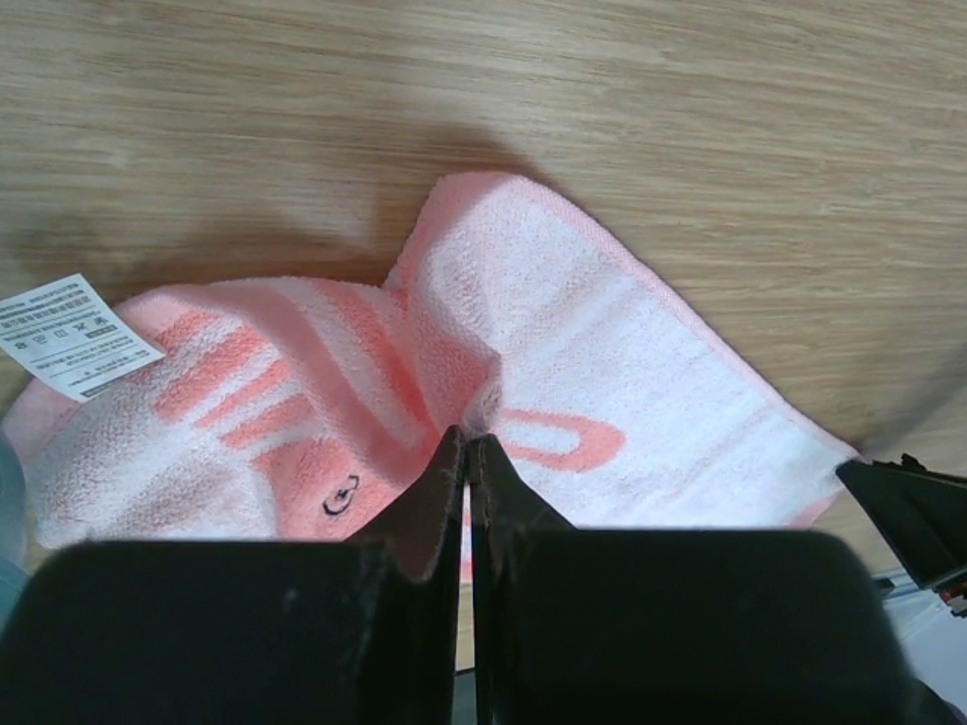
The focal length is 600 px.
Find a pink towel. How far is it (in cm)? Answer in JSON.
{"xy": [299, 399], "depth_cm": 20.3}
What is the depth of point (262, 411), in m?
0.202
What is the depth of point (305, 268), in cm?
18.6
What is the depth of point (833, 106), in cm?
20.3
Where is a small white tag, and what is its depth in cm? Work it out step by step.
Position in the image: (62, 333)
Edge pixels: (22, 293), (113, 379)
Span in pixels = sqrt((113 - 22)^2 + (379 - 293)^2) = 125 px
Real span: about 3.5 cm
Distance = focal length * real span / span in pixels = 600 * 3.5 / 125 = 16.8 cm
